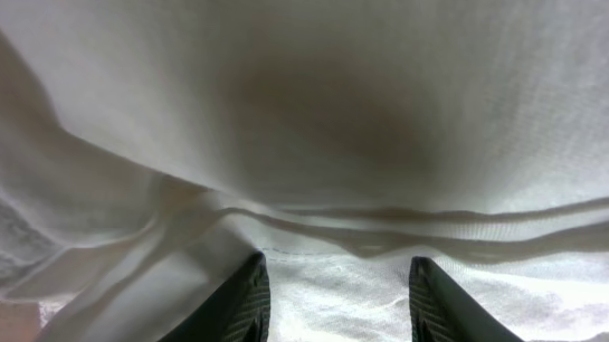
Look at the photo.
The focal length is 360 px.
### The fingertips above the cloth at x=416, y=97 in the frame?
no

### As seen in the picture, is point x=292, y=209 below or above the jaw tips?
above

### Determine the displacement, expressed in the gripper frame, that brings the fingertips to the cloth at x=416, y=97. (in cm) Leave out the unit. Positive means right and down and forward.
1.7, -4.6, 0.6

